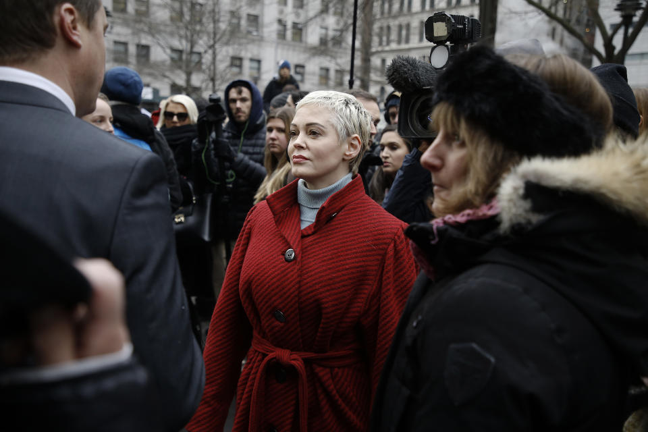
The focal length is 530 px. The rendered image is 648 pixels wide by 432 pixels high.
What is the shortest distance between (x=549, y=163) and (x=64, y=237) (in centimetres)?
113

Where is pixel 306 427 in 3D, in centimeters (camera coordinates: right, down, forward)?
(-7, 85, 211)

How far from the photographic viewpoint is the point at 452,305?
3.88 feet

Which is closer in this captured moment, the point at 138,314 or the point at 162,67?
the point at 138,314

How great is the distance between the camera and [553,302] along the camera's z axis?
3.67ft

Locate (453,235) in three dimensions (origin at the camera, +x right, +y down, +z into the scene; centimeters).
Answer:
(31, 5, 125)

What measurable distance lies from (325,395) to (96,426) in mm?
1556

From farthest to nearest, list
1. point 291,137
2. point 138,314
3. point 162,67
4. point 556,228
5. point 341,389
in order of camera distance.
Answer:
point 162,67, point 291,137, point 341,389, point 138,314, point 556,228

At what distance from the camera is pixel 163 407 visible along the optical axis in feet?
4.61

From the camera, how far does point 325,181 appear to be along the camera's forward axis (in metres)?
2.48

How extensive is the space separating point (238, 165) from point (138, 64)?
28.6 m

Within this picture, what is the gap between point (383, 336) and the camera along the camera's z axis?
2.09 metres

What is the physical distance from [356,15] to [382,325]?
2.51 m

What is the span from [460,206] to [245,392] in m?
1.35

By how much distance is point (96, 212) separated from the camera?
129cm

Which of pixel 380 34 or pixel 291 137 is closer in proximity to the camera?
pixel 291 137

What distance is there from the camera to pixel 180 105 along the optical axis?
5863mm

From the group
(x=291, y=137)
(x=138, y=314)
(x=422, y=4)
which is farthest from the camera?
(x=422, y=4)

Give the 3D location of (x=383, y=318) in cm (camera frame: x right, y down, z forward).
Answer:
(23, 41, 209)

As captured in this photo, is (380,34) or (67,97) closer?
(67,97)

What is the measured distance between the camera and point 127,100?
4.73 meters

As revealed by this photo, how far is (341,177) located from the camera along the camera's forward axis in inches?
99.9

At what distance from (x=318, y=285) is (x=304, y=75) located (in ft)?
141
